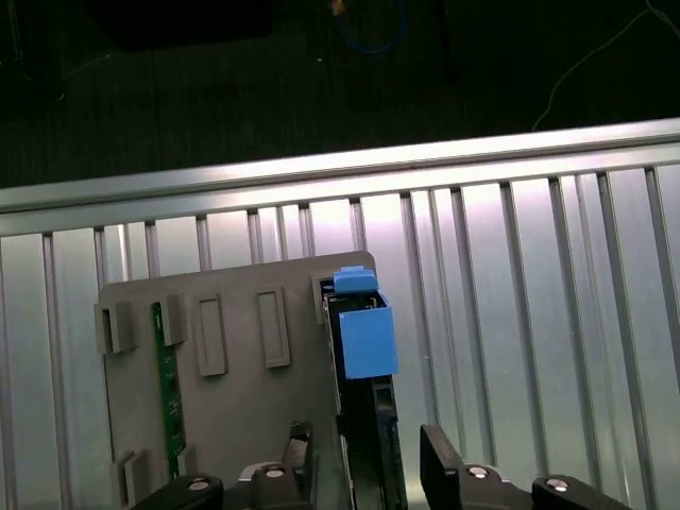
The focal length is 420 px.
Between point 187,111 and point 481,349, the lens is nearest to point 481,349.
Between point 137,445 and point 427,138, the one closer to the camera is point 137,445.
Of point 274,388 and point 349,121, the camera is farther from point 349,121.
